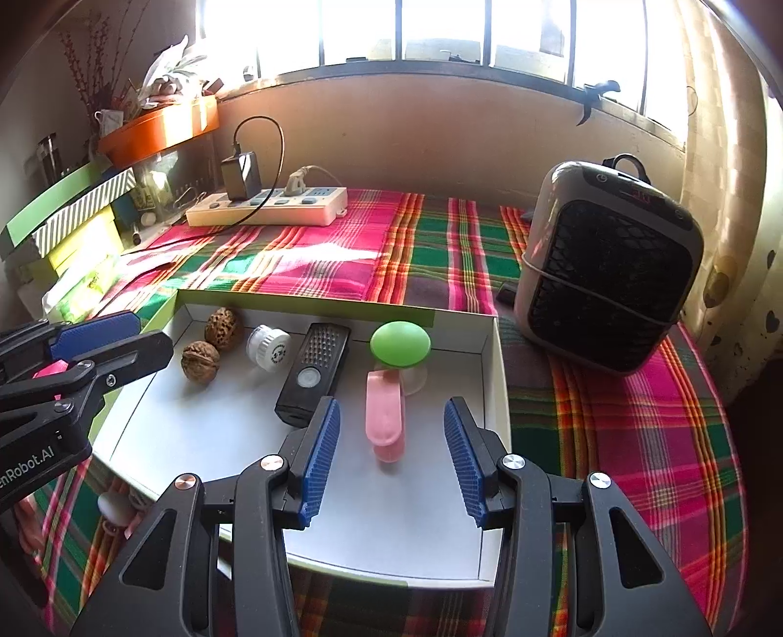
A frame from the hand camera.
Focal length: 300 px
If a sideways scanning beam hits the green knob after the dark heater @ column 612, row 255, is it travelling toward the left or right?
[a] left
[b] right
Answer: [a]
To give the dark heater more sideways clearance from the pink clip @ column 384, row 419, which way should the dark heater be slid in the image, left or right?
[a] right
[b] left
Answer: [a]
